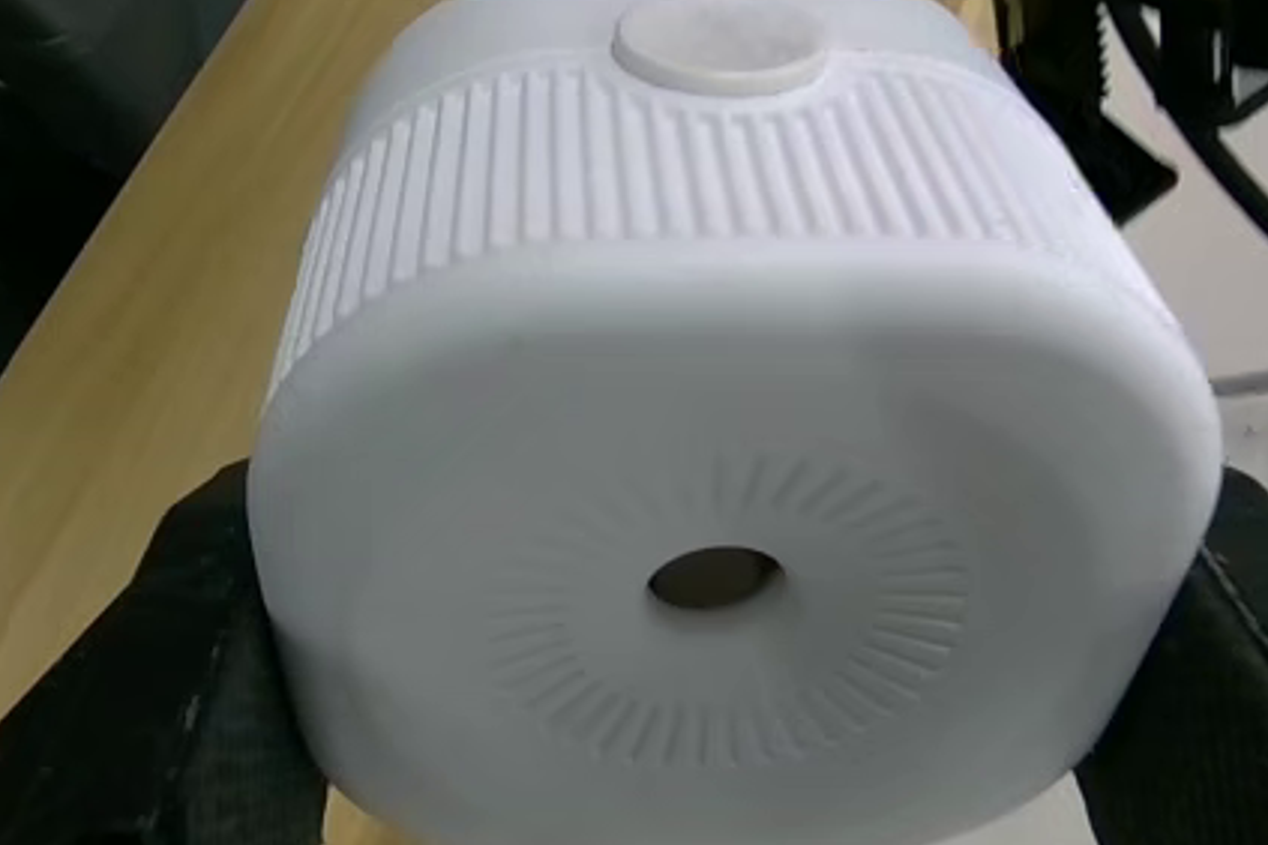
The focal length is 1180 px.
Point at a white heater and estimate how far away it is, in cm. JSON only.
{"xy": [738, 549], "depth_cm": 7.4}
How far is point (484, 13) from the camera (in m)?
0.084
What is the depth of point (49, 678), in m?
0.066
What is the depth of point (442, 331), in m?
0.060
